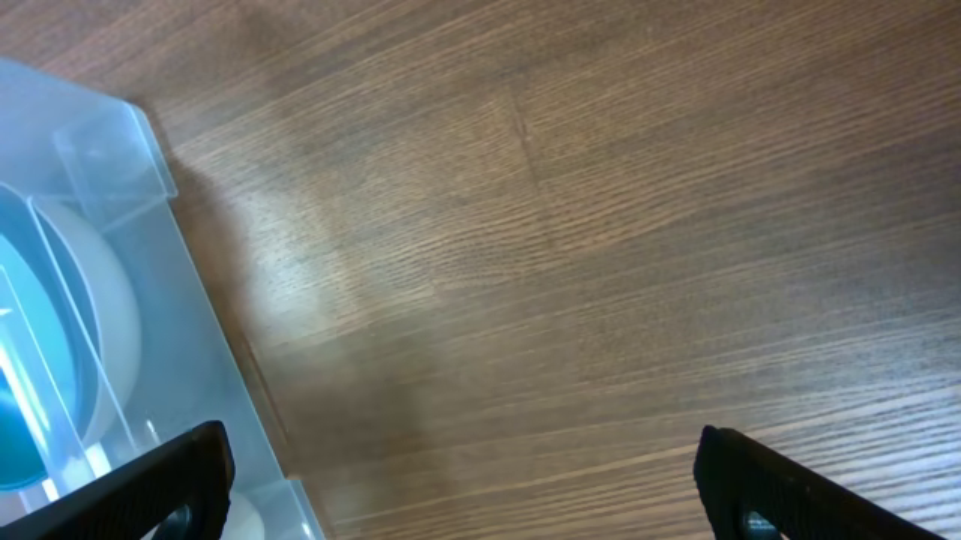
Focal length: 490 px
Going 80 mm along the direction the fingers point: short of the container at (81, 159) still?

Yes

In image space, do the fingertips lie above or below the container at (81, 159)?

Below

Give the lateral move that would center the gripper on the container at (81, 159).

8.4 in left

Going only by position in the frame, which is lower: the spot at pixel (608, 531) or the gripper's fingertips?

The spot at pixel (608, 531)

